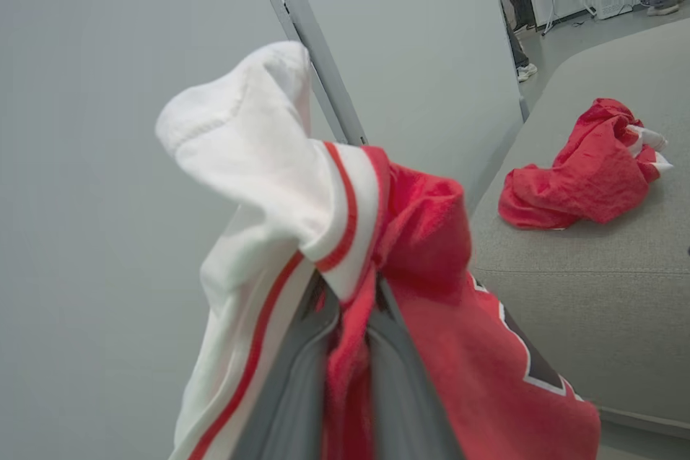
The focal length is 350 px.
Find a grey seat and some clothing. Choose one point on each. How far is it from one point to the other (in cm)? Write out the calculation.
Grey seat: pixel (600, 286), depth ≈ 40.2 cm
Clothing: pixel (591, 186), depth ≈ 39.9 cm
Difference in the image plane ≈ 11.7 cm
Depth difference = 40.2 − 39.9 = 0.3 cm
Straight-line distance = √(difference in the image plane² + depth difference²) = √(11.7² + 0.3²) = 11.7 cm
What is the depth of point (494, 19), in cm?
121.9
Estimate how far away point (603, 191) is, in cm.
39.7
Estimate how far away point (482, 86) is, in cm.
115.2
